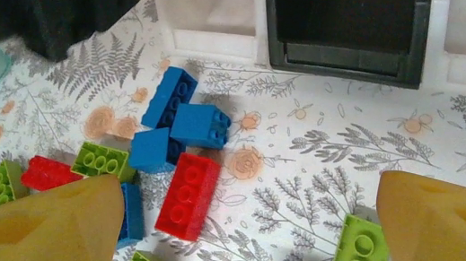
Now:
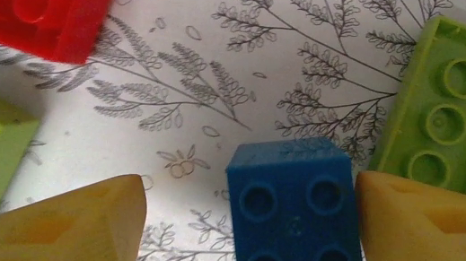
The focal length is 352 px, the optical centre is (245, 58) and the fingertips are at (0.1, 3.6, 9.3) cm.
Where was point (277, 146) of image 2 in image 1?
out of view
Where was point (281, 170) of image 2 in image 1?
out of view
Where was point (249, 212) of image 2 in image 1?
out of view
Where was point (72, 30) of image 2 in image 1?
[192, 224]
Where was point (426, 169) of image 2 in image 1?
out of view
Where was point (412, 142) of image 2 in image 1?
out of view
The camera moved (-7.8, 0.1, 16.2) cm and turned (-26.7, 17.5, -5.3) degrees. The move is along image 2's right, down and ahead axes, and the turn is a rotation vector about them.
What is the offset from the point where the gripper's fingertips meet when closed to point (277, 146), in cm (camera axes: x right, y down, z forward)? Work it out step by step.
Match in image 1: out of view, so can't triangulate
Depth ≈ 11.3 cm
Right of the camera = (x − centre x) × depth ÷ focal length = (277 − 245) × 11.3 ÷ 352 = 1.0 cm
Down from the camera = (y − centre y) × depth ÷ focal length = (146 − 58) × 11.3 ÷ 352 = 2.8 cm
From the fingertips = (right, down, depth) − fingertips = (1.0, 2.8, 11.3) − (0.1, 3.6, 9.3) = (0.9, -0.8, 2.0) cm
If I closed now, would that point be between the fingertips? no
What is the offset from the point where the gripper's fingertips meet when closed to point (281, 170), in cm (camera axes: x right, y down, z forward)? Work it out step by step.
Match in image 1: out of view, so can't triangulate
Depth ≈ 8.6 cm
Right of the camera = (x − centre x) × depth ÷ focal length = (281 − 245) × 8.6 ÷ 352 = 0.9 cm
Down from the camera = (y − centre y) × depth ÷ focal length = (170 − 58) × 8.6 ÷ 352 = 2.7 cm
From the fingertips = (right, down, depth) − fingertips = (0.9, 2.7, 8.6) − (0.1, 3.6, 9.3) = (0.8, -0.9, -0.7) cm
If I closed now, would that point be between the fingertips? maybe
